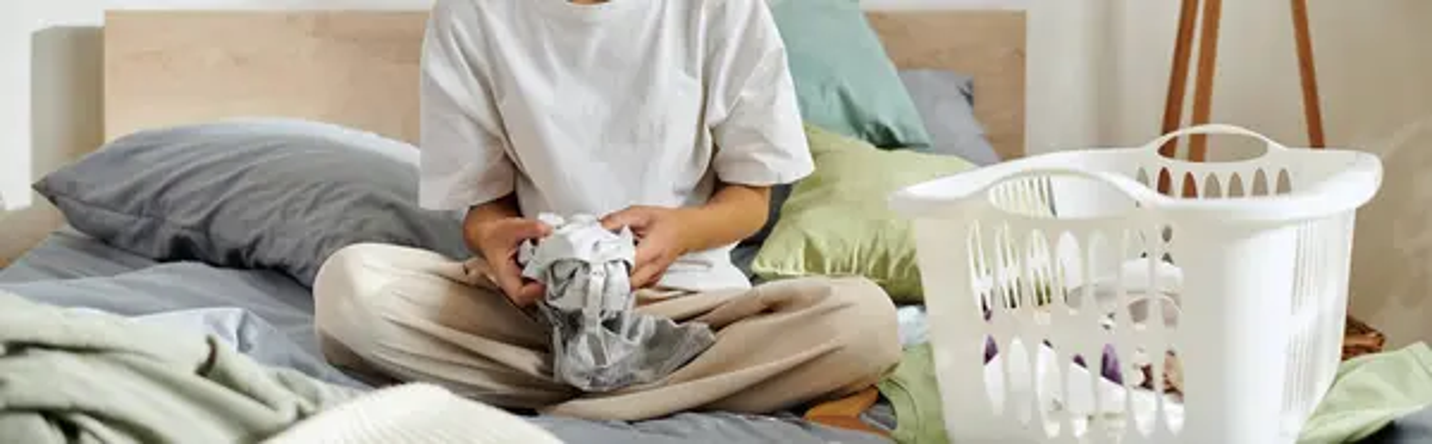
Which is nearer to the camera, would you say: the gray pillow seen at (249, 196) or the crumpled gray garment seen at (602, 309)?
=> The crumpled gray garment
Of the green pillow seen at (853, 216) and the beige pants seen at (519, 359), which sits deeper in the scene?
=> The green pillow
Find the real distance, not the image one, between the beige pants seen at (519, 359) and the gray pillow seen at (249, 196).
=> 0.778 m
